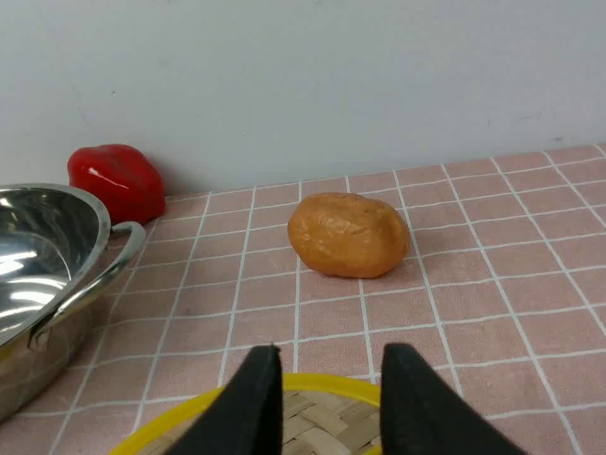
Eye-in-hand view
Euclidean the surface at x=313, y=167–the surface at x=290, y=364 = 251 millimeters.
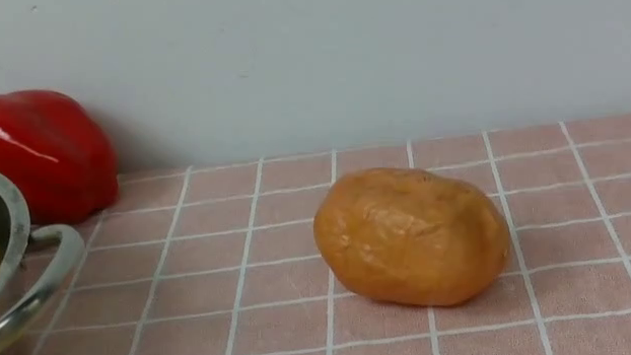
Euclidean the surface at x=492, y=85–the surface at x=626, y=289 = 185 millimeters.
